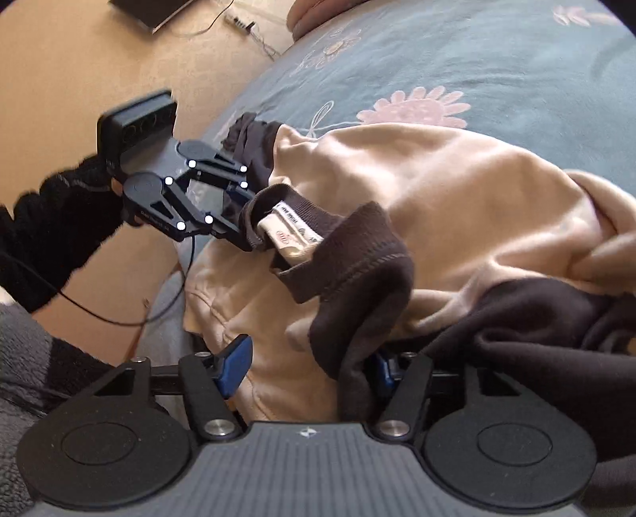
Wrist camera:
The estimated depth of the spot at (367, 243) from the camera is 0.11 meters.
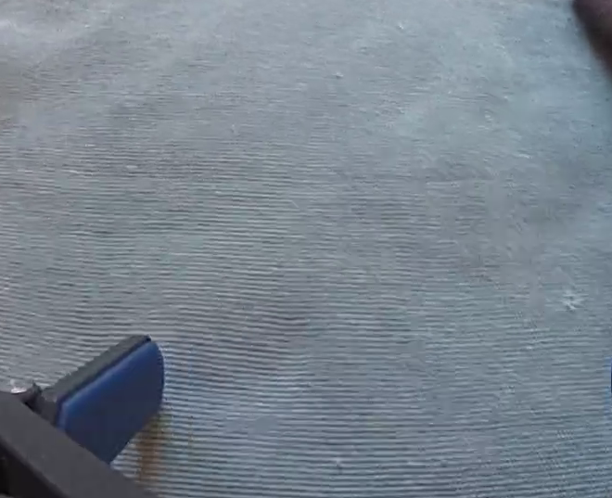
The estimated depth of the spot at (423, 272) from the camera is 0.18 meters.
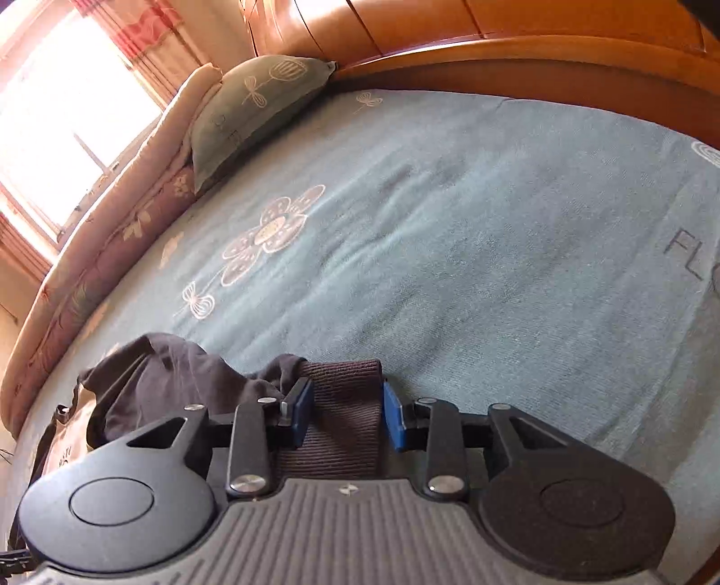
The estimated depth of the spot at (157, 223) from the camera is 0.82 meters.
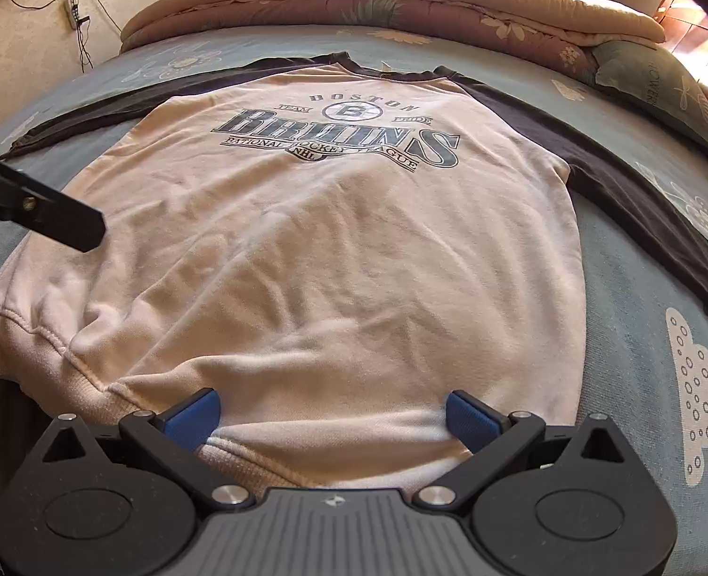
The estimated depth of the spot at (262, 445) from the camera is 0.13 meters.
